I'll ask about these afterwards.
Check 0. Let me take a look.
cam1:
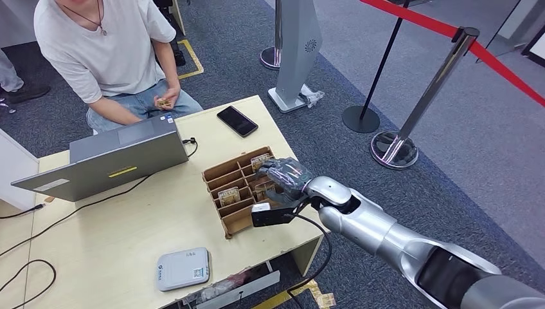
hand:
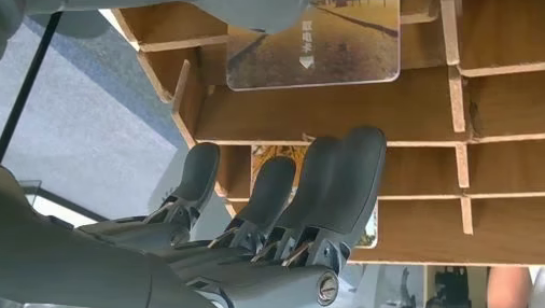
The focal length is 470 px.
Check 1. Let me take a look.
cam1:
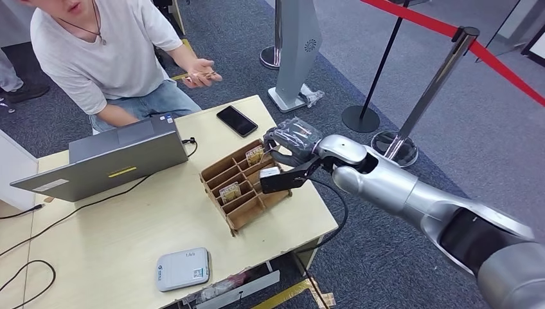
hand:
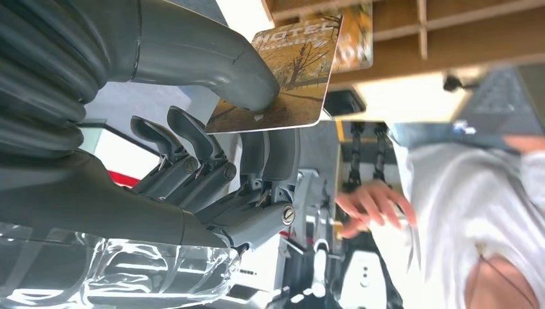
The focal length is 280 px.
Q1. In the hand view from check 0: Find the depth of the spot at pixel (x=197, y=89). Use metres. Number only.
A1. 0.196

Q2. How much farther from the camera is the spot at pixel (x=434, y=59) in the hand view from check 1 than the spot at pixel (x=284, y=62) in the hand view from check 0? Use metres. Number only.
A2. 0.041

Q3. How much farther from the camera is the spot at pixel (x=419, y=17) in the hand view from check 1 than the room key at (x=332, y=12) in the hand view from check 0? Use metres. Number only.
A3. 0.032

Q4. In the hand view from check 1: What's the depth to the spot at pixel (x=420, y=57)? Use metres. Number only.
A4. 0.189

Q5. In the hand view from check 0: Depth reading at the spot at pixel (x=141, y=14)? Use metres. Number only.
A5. 0.169

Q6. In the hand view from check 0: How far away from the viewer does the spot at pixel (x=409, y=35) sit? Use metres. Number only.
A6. 0.168

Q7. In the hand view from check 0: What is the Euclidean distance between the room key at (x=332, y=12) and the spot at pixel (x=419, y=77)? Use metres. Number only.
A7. 0.050

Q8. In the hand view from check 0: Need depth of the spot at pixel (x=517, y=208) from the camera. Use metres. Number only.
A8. 0.184

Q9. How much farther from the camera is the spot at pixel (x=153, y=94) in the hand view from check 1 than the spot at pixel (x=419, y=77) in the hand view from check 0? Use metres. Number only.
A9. 1.978

